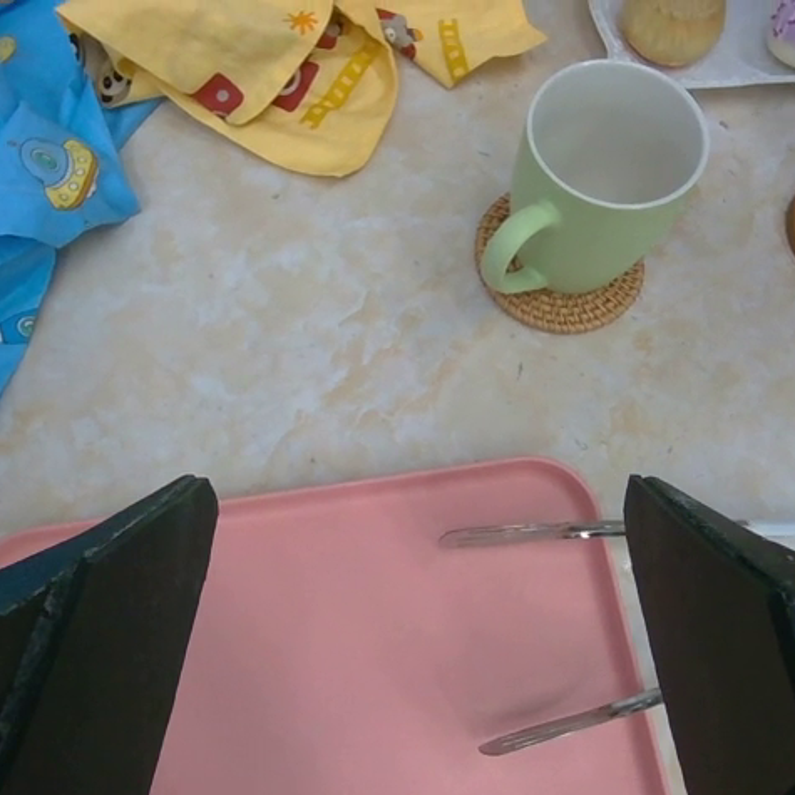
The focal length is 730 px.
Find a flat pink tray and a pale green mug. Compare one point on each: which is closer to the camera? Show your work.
Flat pink tray: at (367, 635), depth ≈ 34.1 cm
Pale green mug: at (601, 168), depth ≈ 38.0 cm
Comparison: 34.1 < 38.0
Answer: flat pink tray
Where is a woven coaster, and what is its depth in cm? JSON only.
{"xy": [556, 307], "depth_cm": 40.4}
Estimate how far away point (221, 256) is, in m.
0.41
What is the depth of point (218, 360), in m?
0.39
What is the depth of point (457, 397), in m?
0.39
